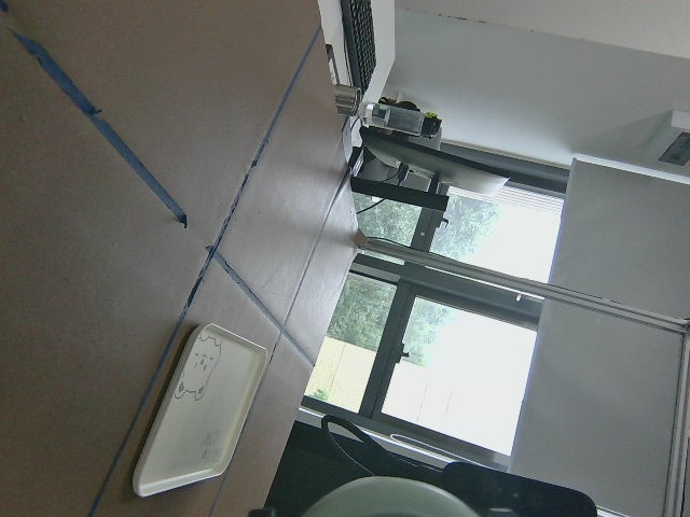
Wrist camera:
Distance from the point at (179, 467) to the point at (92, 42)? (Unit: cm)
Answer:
56.4 cm.
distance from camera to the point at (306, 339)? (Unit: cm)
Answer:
120.4 cm.
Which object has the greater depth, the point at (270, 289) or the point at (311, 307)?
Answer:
The point at (311, 307).
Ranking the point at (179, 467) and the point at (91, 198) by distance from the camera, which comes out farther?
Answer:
The point at (179, 467).
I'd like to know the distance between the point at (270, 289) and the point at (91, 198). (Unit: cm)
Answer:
47.4 cm.
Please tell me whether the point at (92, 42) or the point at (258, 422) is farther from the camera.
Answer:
The point at (258, 422).
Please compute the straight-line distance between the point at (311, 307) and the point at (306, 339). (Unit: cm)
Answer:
8.9 cm.
